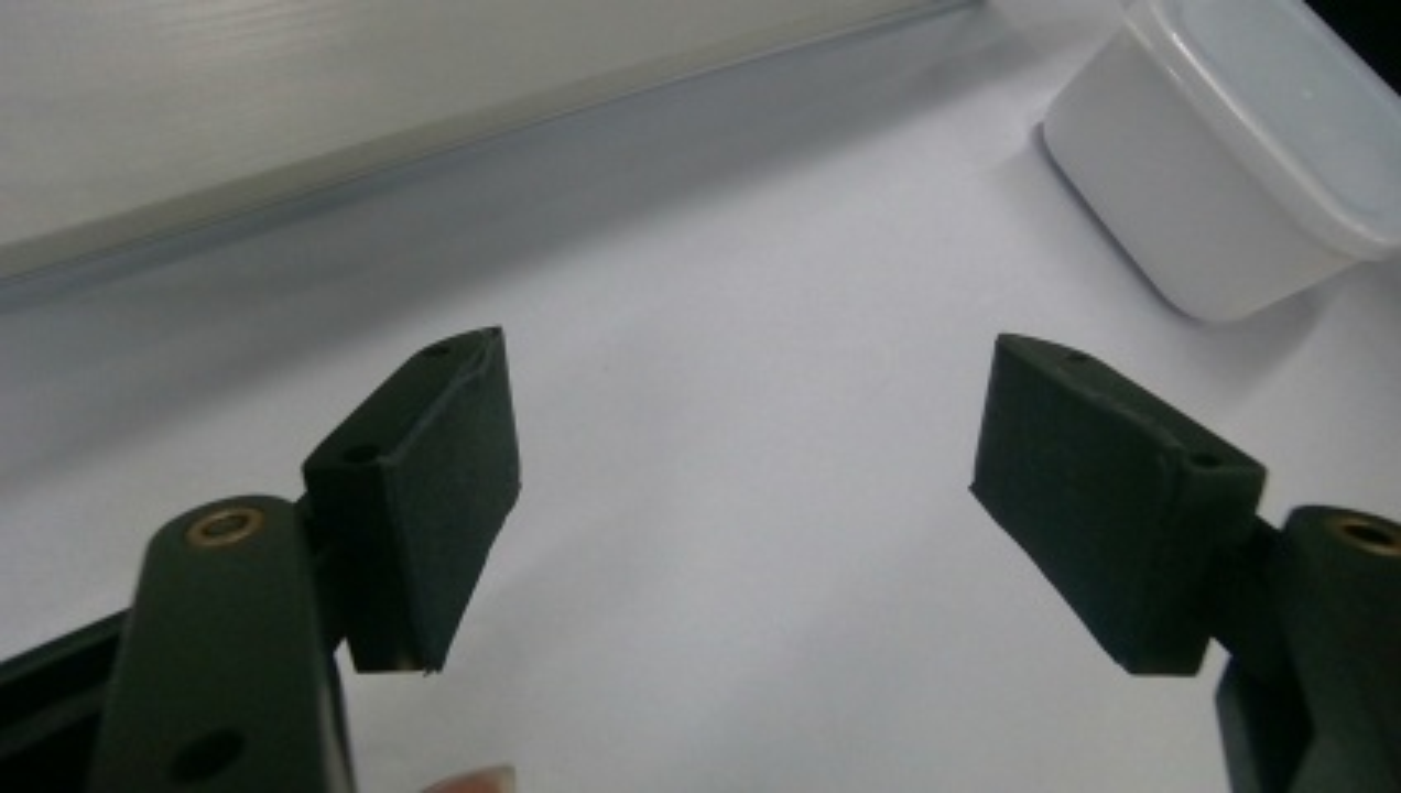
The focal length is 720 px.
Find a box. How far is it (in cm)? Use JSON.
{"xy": [1234, 163], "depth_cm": 24.3}
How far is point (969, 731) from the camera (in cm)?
18.1
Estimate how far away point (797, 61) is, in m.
0.275
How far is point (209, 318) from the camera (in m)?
0.163
